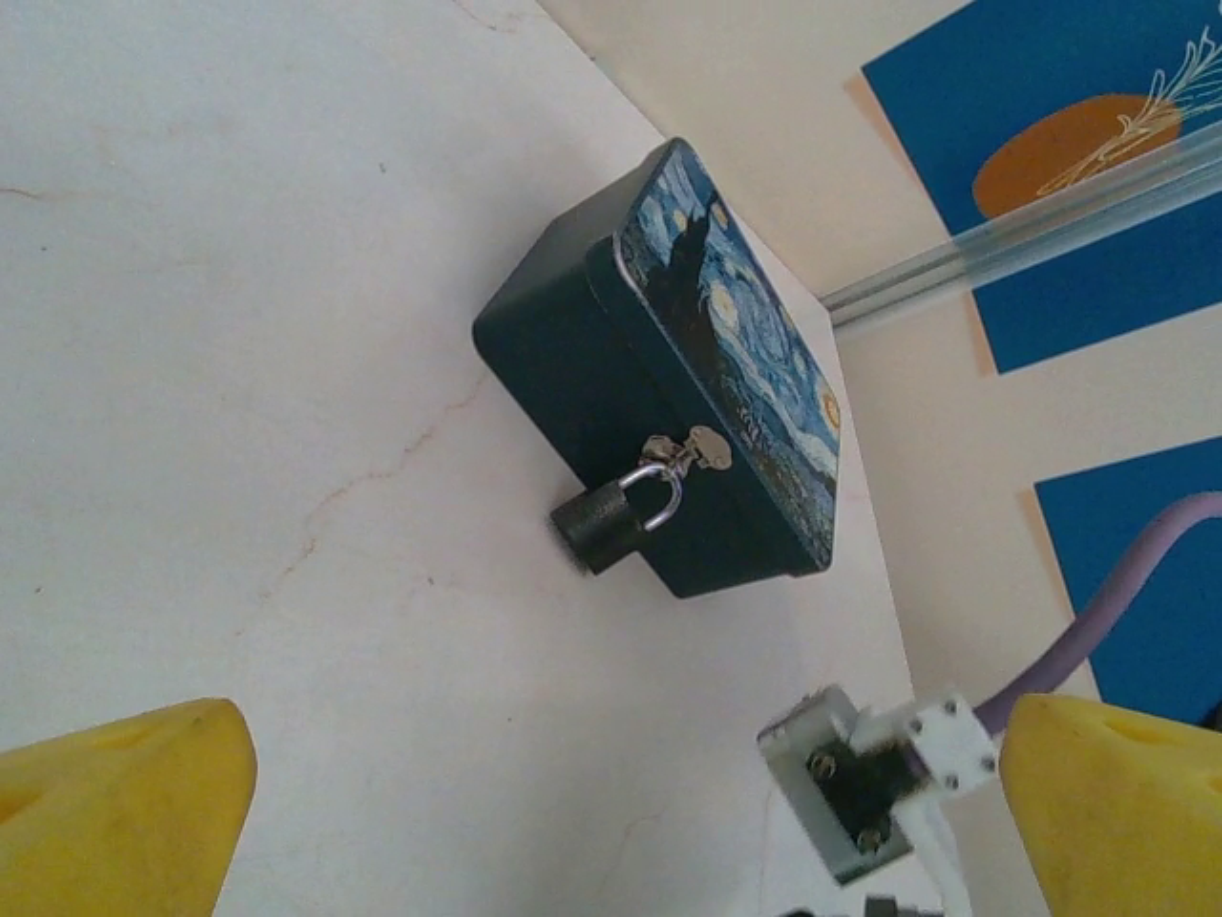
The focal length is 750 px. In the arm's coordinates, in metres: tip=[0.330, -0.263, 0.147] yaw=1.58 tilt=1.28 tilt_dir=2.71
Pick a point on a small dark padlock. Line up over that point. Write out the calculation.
Small dark padlock: at (615, 518)
Where the gripper would land: (128, 818)
Error right in the picture ≈ 0.134 m
Error up in the picture ≈ 0.121 m
Picture right, in the arm's axes = (cos(yaw), sin(yaw)) = (cos(1.58), sin(1.58)) = (-0.009, 1.000)
Picture up, in the arm's axes = (-sin(yaw), cos(yaw)) = (-1.000, -0.009)
Move = error right × picture right + error up × picture up = 0.134 × (-0.009, 1.000) + 0.121 × (-1.000, -0.009) = (-0.122, 0.133) m
New position = tip + move = (0.330, -0.263) + (-0.122, 0.133) = (0.208, -0.130) m
Distance to move = √((-0.122)² + 0.133²) = 0.180 m
Already lined up (within 0.02 m)? 0.180 ≥ 0.02, so no
